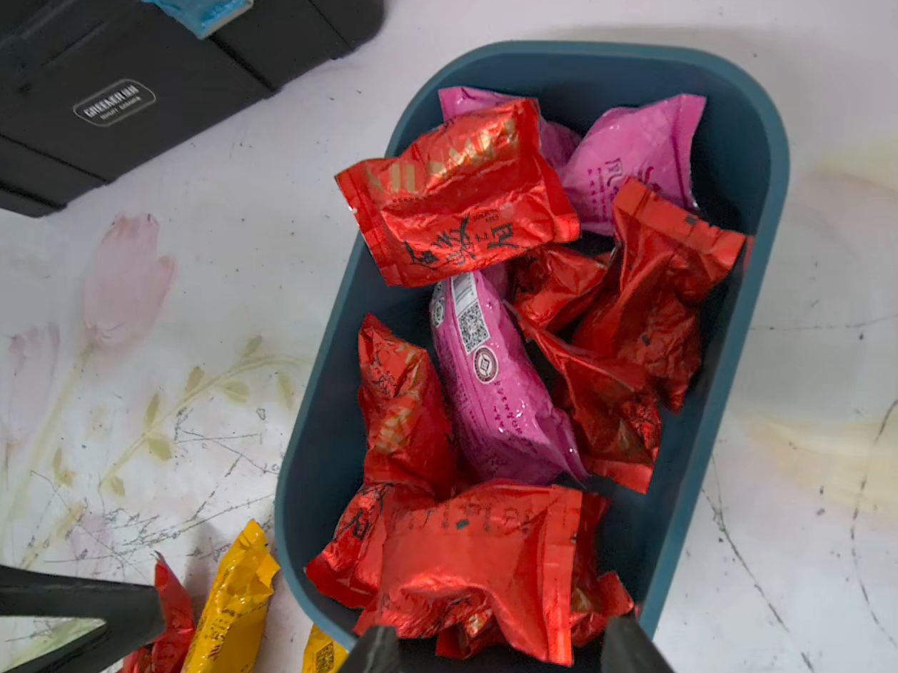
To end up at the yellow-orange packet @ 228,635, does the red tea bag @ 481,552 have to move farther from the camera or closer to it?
Farther

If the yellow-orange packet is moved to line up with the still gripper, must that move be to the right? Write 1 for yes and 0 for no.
1

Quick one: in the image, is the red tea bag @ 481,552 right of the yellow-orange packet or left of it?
Right

